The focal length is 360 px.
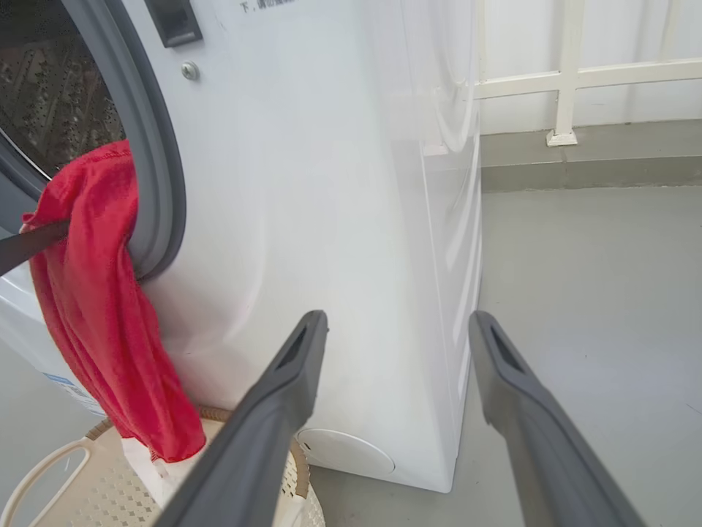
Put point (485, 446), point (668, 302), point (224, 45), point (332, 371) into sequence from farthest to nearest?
point (668, 302), point (485, 446), point (332, 371), point (224, 45)

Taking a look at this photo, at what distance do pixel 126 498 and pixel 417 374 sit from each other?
42.2 cm

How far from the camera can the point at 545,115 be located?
1.003 m

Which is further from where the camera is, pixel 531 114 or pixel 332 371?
pixel 531 114

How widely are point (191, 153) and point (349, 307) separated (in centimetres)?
14.6

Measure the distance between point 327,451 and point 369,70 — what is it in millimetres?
405

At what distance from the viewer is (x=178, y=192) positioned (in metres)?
0.276

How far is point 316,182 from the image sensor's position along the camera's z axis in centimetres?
20.9

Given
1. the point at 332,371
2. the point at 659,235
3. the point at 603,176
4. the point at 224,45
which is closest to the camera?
the point at 224,45

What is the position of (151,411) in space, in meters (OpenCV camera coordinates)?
(-0.177, 0.132, 0.322)

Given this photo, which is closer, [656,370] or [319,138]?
[319,138]

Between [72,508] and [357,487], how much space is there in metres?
0.325

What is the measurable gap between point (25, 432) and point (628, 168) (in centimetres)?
144.2

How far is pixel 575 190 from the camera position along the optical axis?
0.915 meters

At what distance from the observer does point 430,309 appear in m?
0.268

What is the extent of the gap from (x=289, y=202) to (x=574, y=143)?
101.8 cm

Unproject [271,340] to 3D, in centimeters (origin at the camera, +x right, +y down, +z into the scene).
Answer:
(-7.0, 6.8, 31.8)

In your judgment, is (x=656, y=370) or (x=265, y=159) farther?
(x=656, y=370)

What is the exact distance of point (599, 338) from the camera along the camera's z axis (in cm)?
52.1

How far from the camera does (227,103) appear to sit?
0.216 m

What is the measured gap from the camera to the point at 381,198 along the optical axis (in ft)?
0.665

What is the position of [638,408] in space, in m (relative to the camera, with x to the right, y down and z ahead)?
(0.373, 0.187, 0.413)

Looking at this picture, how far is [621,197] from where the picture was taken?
0.837 m
